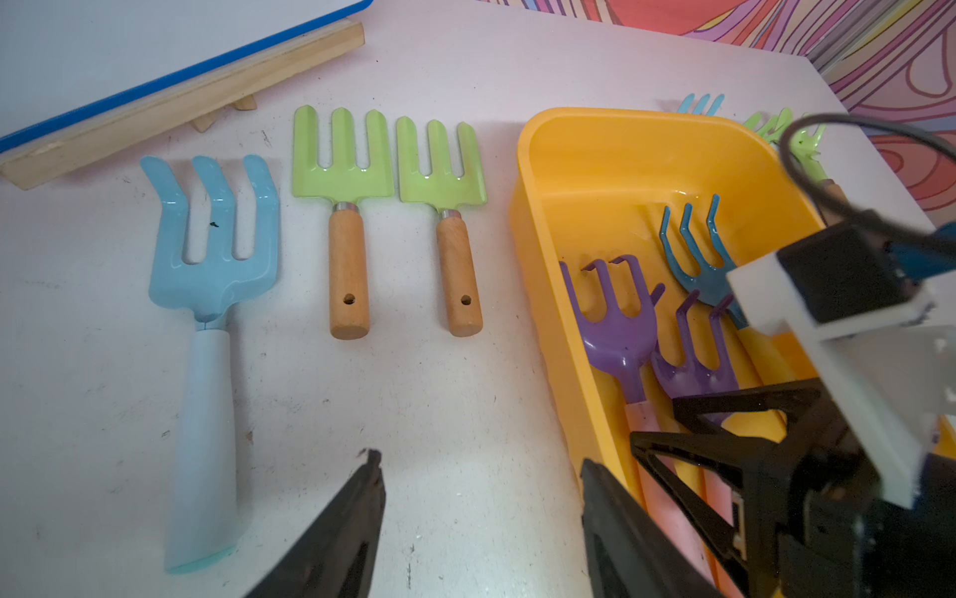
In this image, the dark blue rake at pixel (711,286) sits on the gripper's right.
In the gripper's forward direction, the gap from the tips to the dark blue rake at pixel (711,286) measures 19.9 cm.
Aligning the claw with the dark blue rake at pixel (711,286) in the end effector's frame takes 20.3 cm right and 3.7 cm down.
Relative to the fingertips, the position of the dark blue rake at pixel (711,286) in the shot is higher.
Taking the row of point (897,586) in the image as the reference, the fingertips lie above it.
